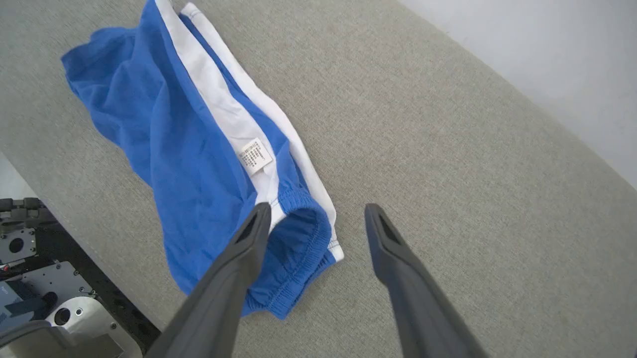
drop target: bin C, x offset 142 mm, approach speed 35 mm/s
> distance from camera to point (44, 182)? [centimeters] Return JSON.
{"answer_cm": 23.7}
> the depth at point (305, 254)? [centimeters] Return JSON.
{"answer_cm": 19.9}
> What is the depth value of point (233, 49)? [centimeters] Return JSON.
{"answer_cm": 26.9}
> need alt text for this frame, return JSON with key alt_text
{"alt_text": "Blue and white garment lying crumpled on a grey surface, seen between two gripper fingers"}
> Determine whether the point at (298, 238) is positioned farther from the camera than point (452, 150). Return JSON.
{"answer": false}
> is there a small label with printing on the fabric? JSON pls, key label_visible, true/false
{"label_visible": true}
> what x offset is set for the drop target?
The x offset for the drop target is 142 mm.
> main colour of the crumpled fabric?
bright blue
